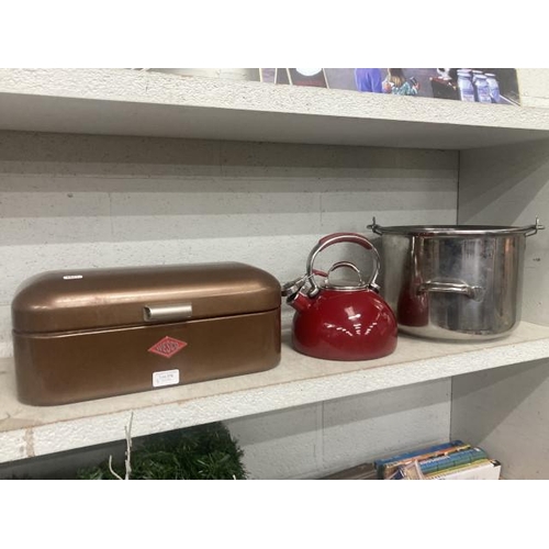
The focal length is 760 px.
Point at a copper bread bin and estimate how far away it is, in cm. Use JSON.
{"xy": [142, 328], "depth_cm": 117.6}
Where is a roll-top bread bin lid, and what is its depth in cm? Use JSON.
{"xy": [139, 295], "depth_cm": 117.4}
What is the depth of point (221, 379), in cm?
124.4
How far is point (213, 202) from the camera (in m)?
1.522
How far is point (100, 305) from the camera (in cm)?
115.1
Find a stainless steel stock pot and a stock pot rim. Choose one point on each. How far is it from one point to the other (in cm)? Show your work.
Stainless steel stock pot: pixel (454, 279), depth ≈ 137.2 cm
Stock pot rim: pixel (451, 231), depth ≈ 134.8 cm
Offset across the image ≈ 8.7 cm
Depth offset = 137.2 - 134.8 = 2.4 cm
Total distance = √(offset across the image² + depth offset²) = √(8.7² + 2.4²) = 9.0 cm
